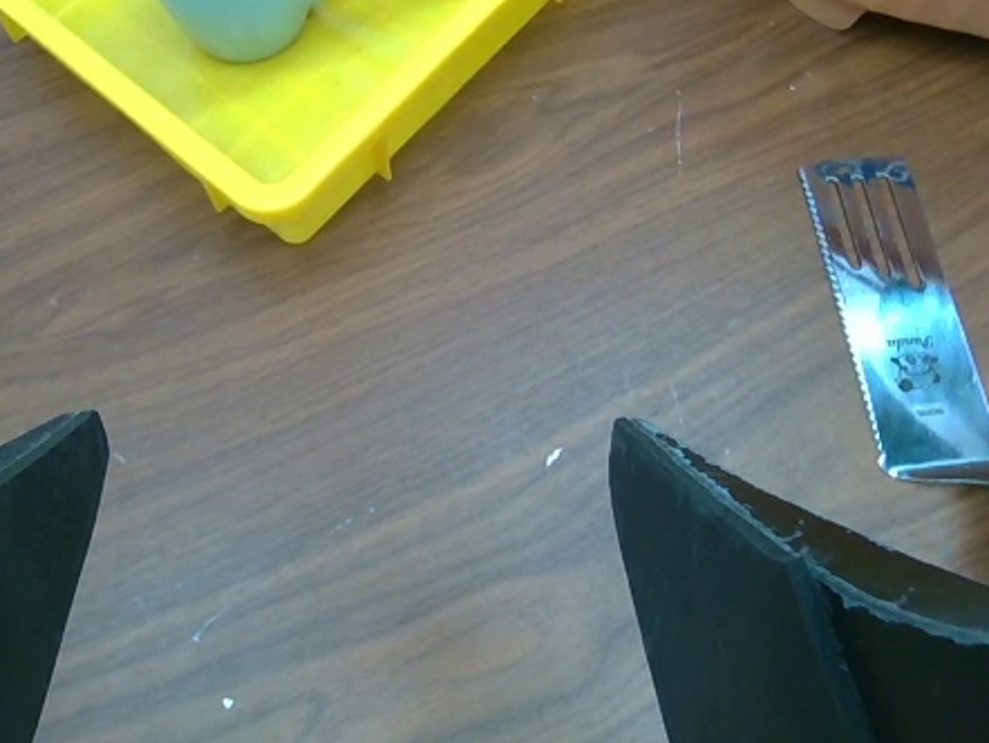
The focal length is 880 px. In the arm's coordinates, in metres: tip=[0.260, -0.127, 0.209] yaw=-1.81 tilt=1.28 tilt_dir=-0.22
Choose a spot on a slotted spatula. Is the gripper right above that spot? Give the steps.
Slotted spatula: at (927, 403)
Where the gripper would land: (417, 578)
Offset right in the image ≈ 0.200 m
Offset up in the image ≈ 0.062 m
Image right, in the arm's axes = (cos(yaw), sin(yaw)) = (cos(-1.81), sin(-1.81)) = (-0.237, -0.972)
Image up, in the arm's axes = (-sin(yaw), cos(yaw)) = (0.972, -0.237)
Move = offset right * image right + offset up * image up = 0.200 * (-0.237, -0.972) + 0.062 * (0.972, -0.237) = (0.013, -0.209) m
New position = tip + move = (0.260, -0.127) + (0.013, -0.209) = (0.273, -0.336) m
Distance to move = sqrt(0.013^2 + (-0.209)^2) = 0.209 m
Lined up (within 0.02 m)? 0.209 >= 0.02, so no
